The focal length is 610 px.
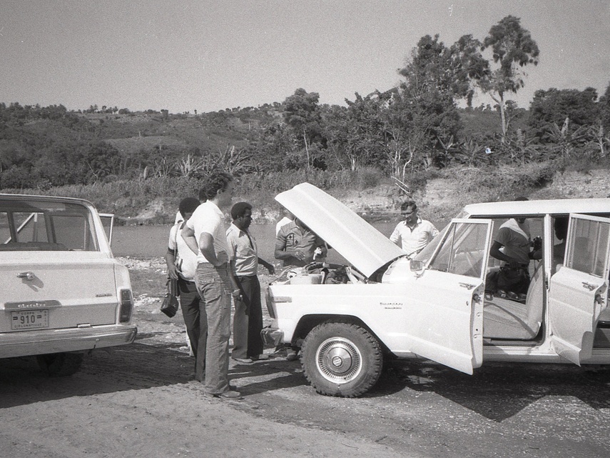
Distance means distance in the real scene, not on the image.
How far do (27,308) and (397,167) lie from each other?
119ft

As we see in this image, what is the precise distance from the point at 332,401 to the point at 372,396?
43cm

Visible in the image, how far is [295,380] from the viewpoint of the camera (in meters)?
6.58

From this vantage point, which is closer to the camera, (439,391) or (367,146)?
(439,391)

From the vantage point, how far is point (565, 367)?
6.95 meters

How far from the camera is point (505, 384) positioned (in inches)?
249

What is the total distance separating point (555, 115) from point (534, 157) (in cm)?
1227

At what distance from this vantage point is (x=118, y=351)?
813 centimetres

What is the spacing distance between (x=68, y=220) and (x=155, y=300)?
18.6 feet

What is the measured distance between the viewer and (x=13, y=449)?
452 centimetres

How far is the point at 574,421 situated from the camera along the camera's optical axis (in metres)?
5.15

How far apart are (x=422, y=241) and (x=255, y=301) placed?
8.51 feet

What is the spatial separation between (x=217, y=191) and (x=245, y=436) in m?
2.22

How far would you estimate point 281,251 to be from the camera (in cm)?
775

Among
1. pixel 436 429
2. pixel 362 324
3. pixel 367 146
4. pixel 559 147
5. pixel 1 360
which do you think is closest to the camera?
pixel 436 429

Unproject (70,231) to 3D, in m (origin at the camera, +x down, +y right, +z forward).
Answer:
(0.03, -2.60, 6.76)

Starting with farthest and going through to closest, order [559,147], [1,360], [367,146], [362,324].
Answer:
1. [367,146]
2. [559,147]
3. [1,360]
4. [362,324]

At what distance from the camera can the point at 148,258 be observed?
74.0 ft

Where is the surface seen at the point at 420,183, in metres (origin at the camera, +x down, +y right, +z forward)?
(-2.76, 7.10, 37.56)

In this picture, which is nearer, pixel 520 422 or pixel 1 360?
pixel 520 422

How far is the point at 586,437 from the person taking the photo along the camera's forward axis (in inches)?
188

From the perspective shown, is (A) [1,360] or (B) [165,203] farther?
(B) [165,203]

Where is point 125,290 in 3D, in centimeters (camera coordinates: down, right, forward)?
(61, -179, 605)
